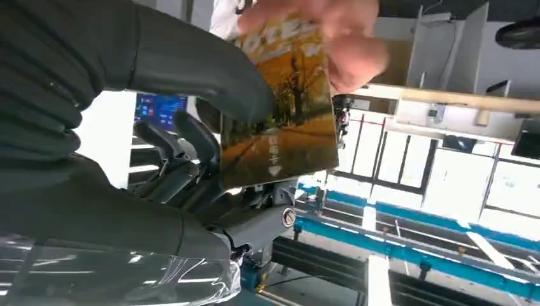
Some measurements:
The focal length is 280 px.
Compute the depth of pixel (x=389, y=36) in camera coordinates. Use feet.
Around 9.0 feet.
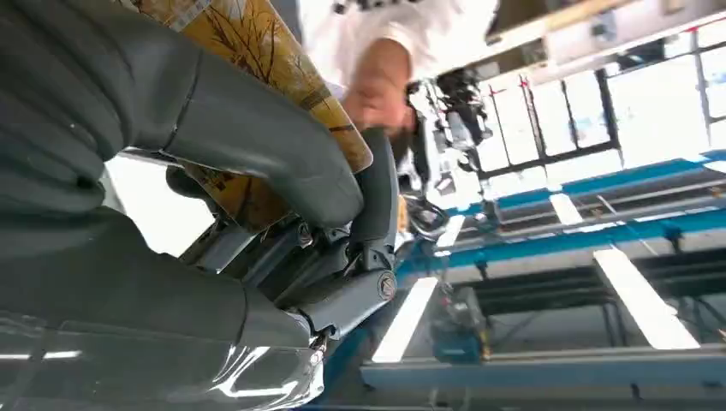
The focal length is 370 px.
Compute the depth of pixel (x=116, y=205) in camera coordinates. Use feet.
Around 9.8 feet.
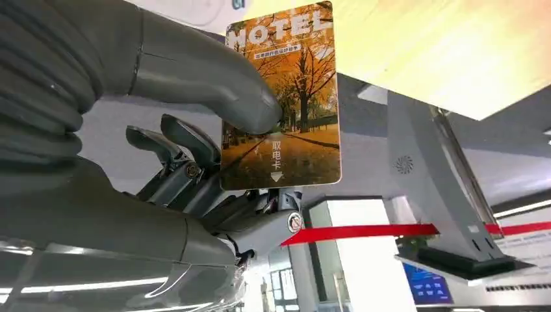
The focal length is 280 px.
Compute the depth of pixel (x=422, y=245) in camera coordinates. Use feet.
Around 4.4 feet.
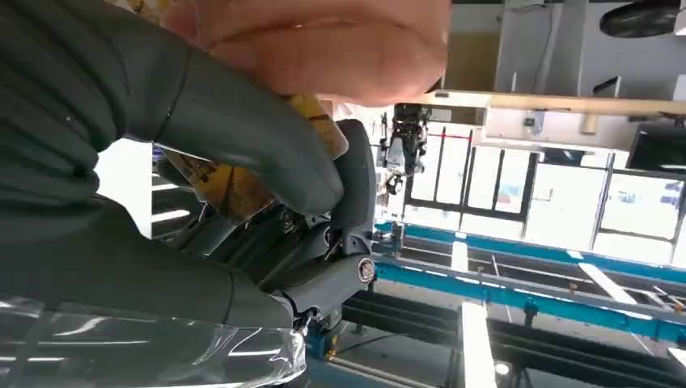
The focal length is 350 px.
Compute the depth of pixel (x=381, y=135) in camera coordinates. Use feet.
Around 14.4 feet.
